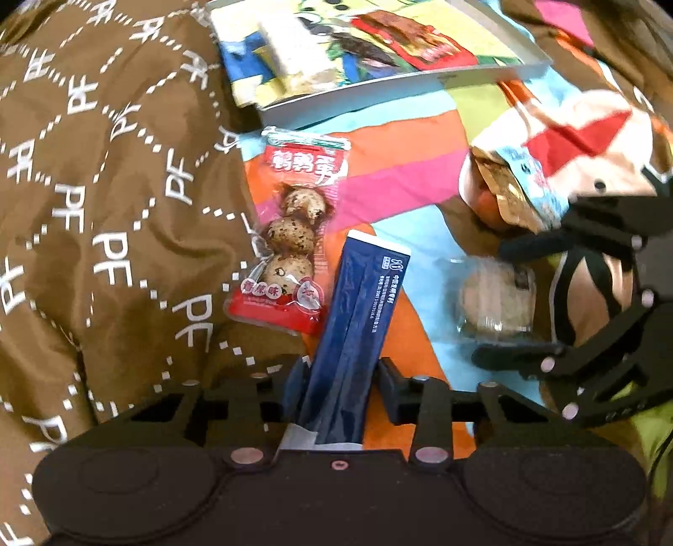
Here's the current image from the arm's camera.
From the camera's viewpoint, the farther of point x=453, y=140 and point x=286, y=310 is point x=453, y=140.
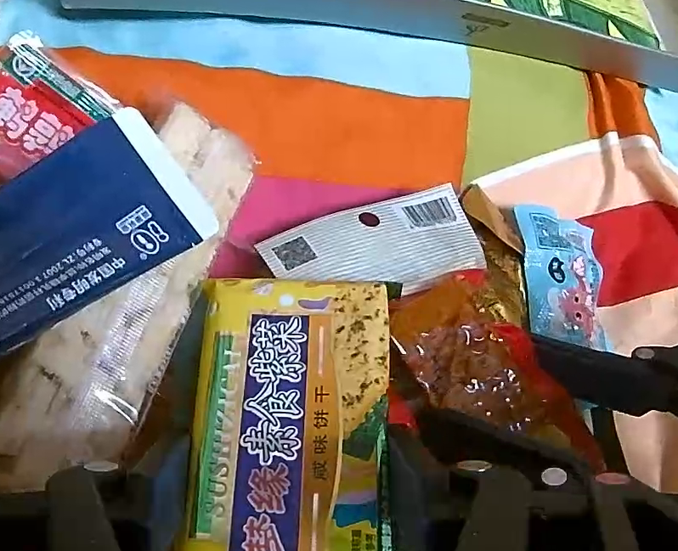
From the camera's viewpoint, the farther of point x=208, y=113 and point x=592, y=514 is point x=208, y=113.
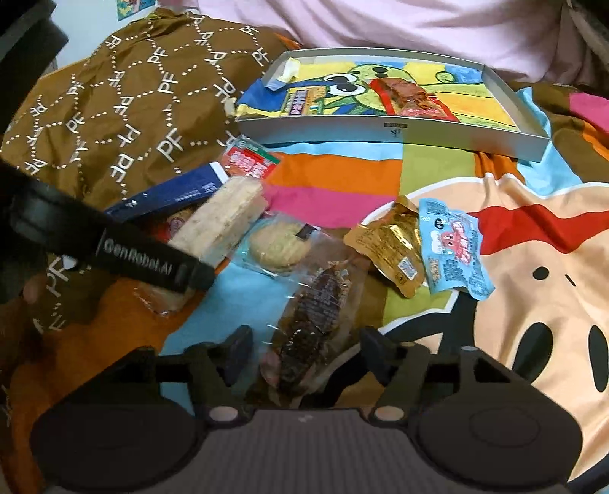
From the camera's viewpoint, the farther of point x=380, y=246 and point x=154, y=176 is point x=154, y=176.
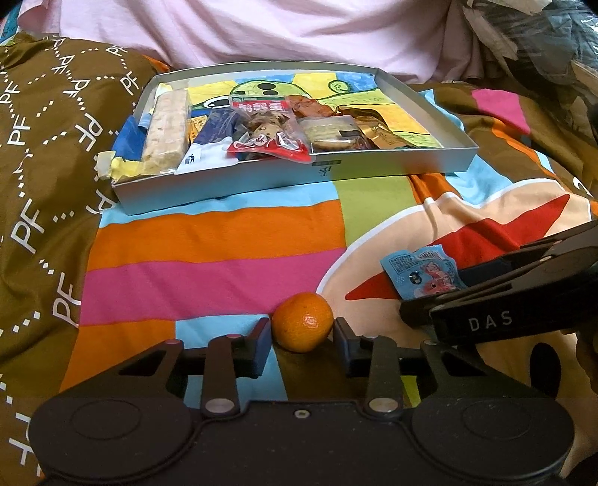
From the camera's viewpoint, the farther of point x=207, y=148 and point x=440, y=454 is point x=207, y=148.
